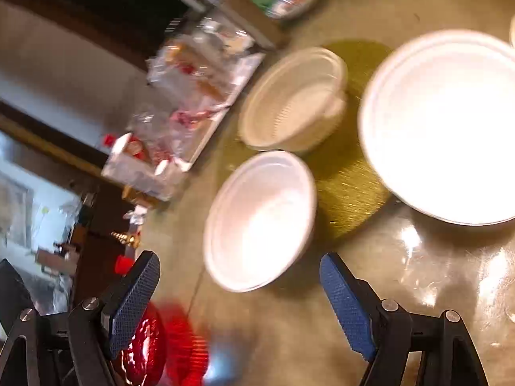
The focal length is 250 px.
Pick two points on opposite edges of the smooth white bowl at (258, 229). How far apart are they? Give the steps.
True size ≈ 12.7 cm
Edges: (232, 291), (288, 153)
Apparent size = √((288 − 232)² + (291 − 153)²) = 149 px
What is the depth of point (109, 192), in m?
1.539
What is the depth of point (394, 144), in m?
0.144
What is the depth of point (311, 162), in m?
0.260
